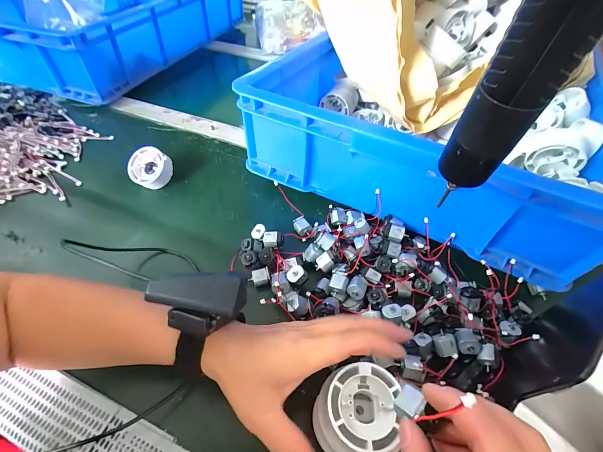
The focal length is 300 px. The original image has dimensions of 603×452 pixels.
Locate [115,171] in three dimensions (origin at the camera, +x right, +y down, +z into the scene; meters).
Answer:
(-0.287, -0.084, 0.459)

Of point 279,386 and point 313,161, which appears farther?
point 313,161

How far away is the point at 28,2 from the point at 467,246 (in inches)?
34.67

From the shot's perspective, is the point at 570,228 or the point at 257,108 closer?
the point at 570,228

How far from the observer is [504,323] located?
307mm

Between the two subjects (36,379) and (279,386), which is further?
(36,379)

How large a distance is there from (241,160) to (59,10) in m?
0.499

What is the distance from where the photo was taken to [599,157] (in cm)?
32.8

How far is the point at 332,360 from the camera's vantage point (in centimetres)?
19.9

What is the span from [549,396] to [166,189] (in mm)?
466

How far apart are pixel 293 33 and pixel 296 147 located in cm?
52.0

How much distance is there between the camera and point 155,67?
0.658 metres

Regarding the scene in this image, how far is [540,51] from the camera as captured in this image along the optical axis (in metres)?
0.123

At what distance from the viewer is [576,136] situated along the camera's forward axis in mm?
328

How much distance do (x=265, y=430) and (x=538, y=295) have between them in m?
0.329

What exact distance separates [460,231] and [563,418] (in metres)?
0.182

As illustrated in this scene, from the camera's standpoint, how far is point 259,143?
38.8cm

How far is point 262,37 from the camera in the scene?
760 millimetres

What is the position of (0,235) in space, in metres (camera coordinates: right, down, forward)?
(-0.380, 0.012, 0.378)

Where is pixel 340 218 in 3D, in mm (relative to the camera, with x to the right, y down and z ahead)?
(51, -9, 389)

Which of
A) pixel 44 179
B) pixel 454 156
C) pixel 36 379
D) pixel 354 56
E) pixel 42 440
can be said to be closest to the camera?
pixel 454 156

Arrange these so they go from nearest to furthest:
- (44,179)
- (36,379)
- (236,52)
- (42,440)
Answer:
(42,440)
(36,379)
(44,179)
(236,52)

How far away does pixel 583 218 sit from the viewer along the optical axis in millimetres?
252
